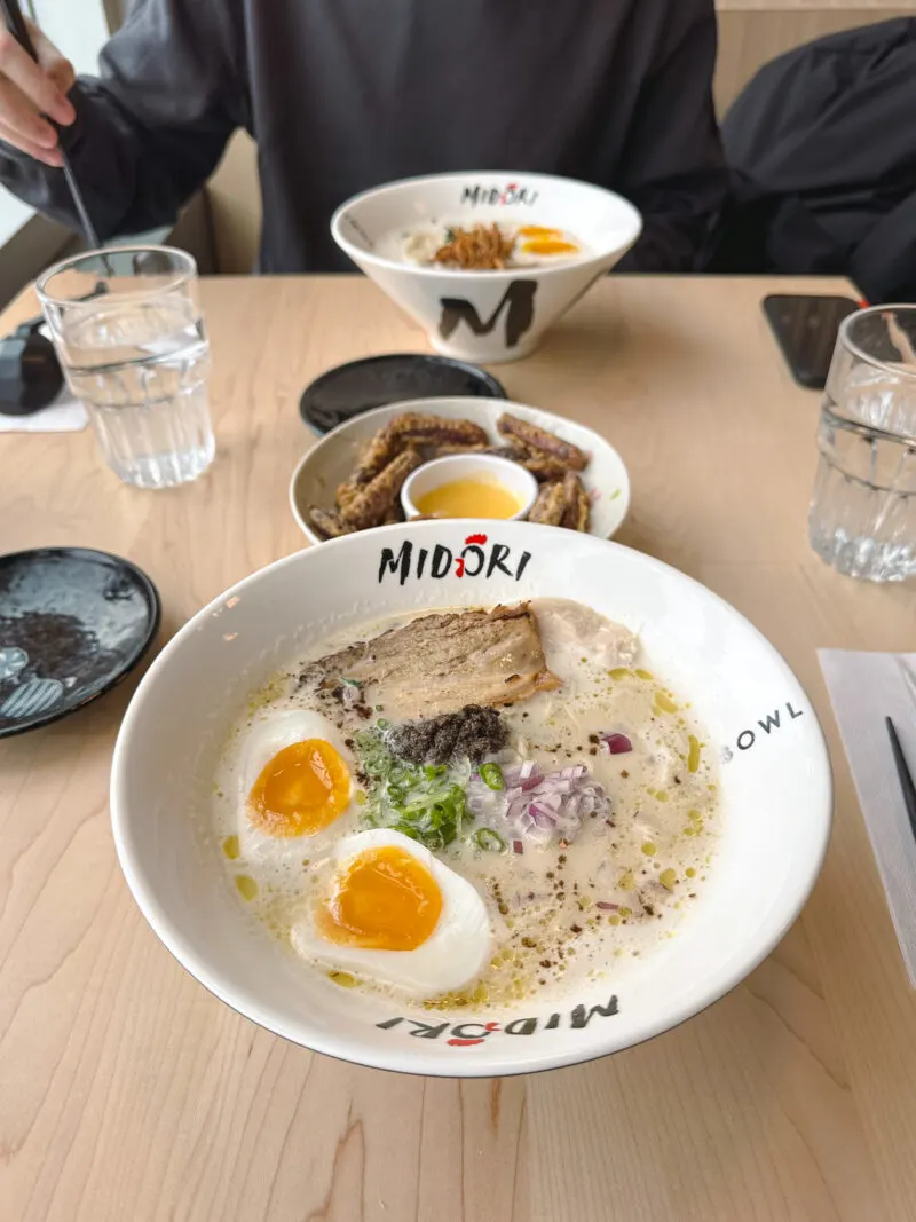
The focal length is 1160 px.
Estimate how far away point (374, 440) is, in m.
0.57
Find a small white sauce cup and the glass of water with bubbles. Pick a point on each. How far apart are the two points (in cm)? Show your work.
Small white sauce cup: at (471, 471), depth ≈ 55.9 cm
Glass of water with bubbles: at (135, 359), depth ≈ 58.0 cm
Gap in the image plane ≈ 17.7 cm
Depth gap = 58.0 - 55.9 = 2.1 cm
Total distance = √(gap in the image plane² + depth gap²) = √(17.7² + 2.1²) = 17.8 cm
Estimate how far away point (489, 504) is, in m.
0.55
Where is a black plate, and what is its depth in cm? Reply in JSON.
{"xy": [389, 385], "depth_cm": 64.1}
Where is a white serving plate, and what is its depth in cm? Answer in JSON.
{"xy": [482, 415], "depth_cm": 59.1}
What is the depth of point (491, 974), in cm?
36.7
